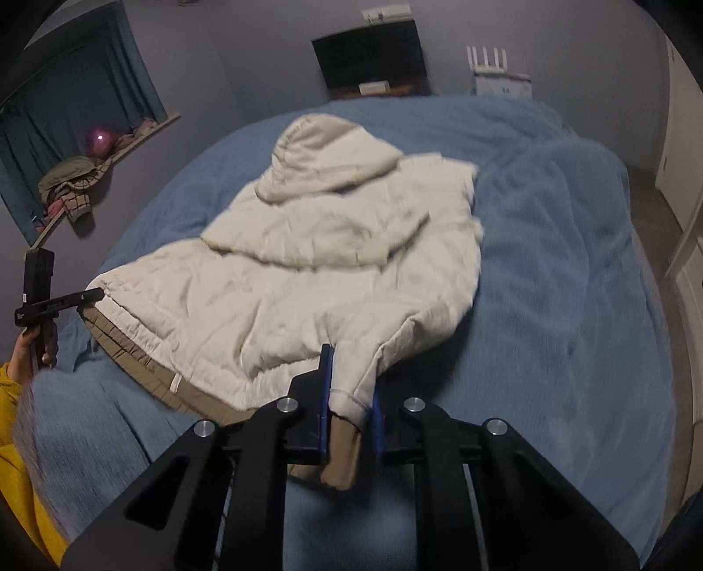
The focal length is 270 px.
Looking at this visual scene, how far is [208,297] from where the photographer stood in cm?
33.6

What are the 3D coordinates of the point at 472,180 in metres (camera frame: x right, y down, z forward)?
(0.216, -0.191, 0.420)

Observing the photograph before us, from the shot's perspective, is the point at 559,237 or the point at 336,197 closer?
the point at 559,237

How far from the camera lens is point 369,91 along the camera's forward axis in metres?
1.38

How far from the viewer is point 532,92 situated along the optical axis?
105.2 centimetres

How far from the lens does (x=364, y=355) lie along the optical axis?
0.328 feet

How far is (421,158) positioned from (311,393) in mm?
563

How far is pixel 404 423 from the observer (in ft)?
0.24

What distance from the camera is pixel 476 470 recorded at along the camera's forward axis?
60 mm

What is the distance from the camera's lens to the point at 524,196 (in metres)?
0.34

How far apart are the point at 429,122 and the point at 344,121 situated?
1.031ft

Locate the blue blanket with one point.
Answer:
[571, 286]

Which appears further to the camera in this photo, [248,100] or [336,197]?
[248,100]

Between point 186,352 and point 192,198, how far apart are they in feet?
1.91

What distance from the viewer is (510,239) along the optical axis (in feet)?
0.86

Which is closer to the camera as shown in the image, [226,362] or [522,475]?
[522,475]

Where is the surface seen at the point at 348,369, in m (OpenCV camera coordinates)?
(-0.001, 0.030, 0.094)

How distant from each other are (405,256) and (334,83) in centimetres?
187.4
